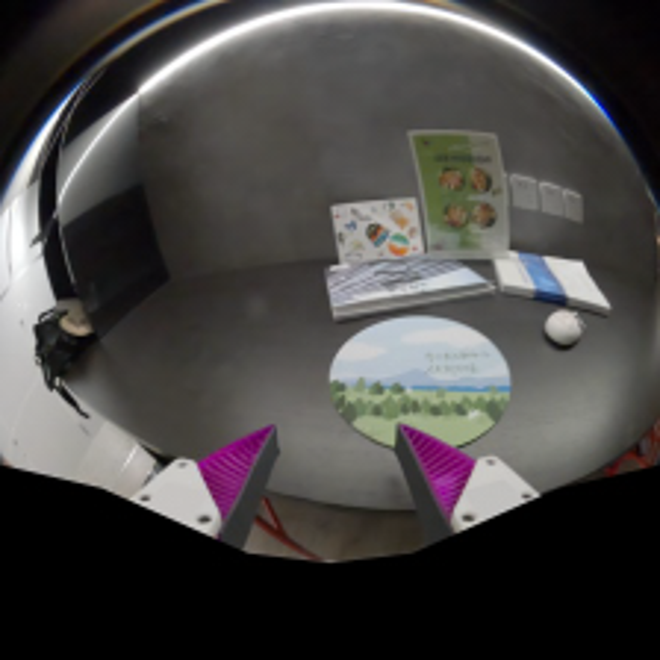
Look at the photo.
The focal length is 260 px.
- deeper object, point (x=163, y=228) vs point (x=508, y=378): point (x=163, y=228)
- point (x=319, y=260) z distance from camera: 69.3 cm
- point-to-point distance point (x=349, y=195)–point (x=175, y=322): 52.8 cm
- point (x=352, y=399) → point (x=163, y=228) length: 93.1 cm
